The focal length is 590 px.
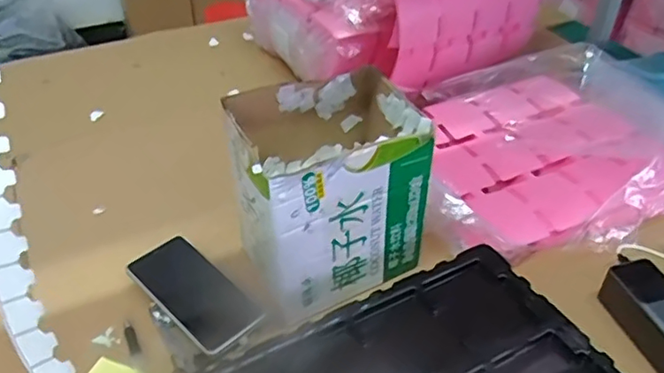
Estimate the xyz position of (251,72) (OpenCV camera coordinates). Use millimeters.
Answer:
(-145, -207, 1063)

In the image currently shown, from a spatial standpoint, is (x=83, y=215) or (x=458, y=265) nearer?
(x=458, y=265)

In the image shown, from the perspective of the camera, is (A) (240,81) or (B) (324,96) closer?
(B) (324,96)

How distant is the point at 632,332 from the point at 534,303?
0.13 meters

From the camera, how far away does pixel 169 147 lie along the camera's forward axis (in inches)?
36.72

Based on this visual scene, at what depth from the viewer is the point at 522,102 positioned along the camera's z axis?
930 mm

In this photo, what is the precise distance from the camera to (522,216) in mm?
733

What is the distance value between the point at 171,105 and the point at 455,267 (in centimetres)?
60.1

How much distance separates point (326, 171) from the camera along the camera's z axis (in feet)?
1.77

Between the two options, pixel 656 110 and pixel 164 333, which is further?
pixel 656 110

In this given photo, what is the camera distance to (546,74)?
961 millimetres

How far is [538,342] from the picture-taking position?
0.55 metres

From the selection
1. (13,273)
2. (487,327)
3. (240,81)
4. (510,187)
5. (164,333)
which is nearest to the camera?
(13,273)

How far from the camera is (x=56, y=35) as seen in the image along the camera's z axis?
7.455ft

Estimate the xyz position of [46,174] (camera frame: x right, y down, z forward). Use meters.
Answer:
(-0.425, -0.018, 0.872)

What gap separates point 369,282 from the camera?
0.67 metres

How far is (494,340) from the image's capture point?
21.84 inches

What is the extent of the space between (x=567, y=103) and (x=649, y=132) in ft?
0.41

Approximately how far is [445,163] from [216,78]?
48.2 centimetres

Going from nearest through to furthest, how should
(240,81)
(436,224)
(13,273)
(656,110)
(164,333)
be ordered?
(13,273) → (164,333) → (436,224) → (656,110) → (240,81)

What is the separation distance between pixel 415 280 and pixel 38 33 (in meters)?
2.17

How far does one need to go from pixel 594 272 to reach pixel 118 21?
2565mm

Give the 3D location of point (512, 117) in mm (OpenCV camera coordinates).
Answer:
(276, -105, 903)
